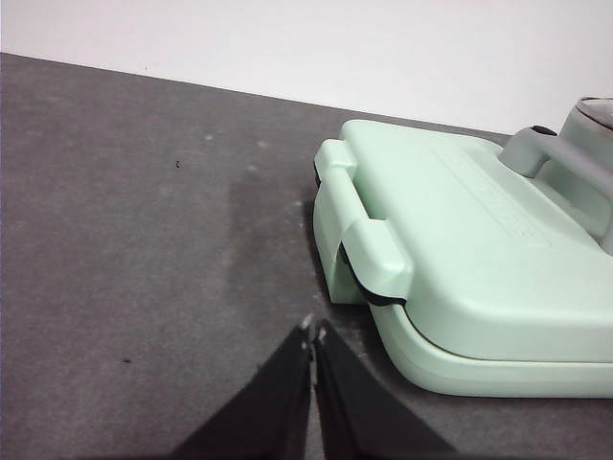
Operator: Give me the depth of the point at [560, 236]. (in cm)
Robot: 27.8
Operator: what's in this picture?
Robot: a pale mint green plastic case with rounded edges and a grey handle sits on a dark grey surface, with a plain white background behind it and a dark blurry gripper tip at the bottom.
Operator: Camera distance of the counter at [145, 287]? (in cm)
Robot: 28.9
Operator: what depth is the point at [296, 215] at
(in cm)
Robot: 40.8
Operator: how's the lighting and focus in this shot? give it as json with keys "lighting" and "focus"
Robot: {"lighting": "fairly even and soft, with faint shadows on the dark surface", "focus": "mostly clear, with a blurry dark shape at the bottom edge"}
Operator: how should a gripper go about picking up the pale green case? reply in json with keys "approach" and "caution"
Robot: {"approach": "line up with the grey handle and close around it if there is room, then lift slowly", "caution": "keep it level and check the lid is shut before lifting"}
Operator: farther from camera: the point at [129, 238] or the point at [108, 362]?
Robot: point at [129, 238]
